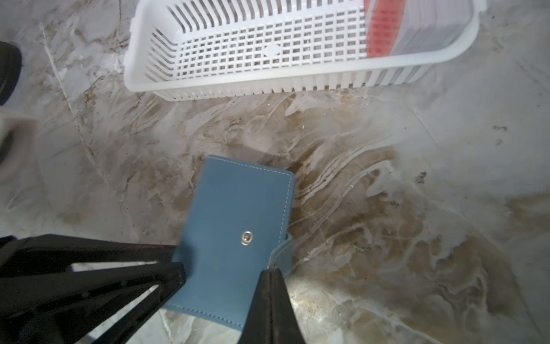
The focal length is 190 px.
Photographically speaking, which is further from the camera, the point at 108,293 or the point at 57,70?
the point at 57,70

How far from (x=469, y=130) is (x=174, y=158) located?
25.3 centimetres

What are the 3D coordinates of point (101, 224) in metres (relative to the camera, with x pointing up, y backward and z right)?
(-0.057, -0.220, -0.193)

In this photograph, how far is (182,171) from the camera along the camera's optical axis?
0.200m

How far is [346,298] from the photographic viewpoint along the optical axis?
0.466 ft

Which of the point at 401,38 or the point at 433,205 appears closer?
the point at 401,38

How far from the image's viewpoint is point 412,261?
0.135 m

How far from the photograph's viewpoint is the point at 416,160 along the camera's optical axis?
0.143 meters

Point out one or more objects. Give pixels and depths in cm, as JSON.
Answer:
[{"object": "white slotted basket", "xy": [142, 59], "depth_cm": 19.4}, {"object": "slate-blue card holder", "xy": [235, 214], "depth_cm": 14.0}, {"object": "credit cards", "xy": [387, 32], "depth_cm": 12.8}]

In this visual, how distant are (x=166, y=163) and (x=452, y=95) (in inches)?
10.16

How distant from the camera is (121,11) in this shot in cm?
26.8

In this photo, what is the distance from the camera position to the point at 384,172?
14.8cm

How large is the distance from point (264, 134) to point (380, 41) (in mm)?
109

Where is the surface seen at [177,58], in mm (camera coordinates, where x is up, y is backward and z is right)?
(121, -223, -108)

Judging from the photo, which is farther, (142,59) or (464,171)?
(142,59)

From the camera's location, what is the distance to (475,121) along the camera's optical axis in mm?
137

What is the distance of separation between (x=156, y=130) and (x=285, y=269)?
0.194 metres

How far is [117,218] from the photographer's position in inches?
8.43
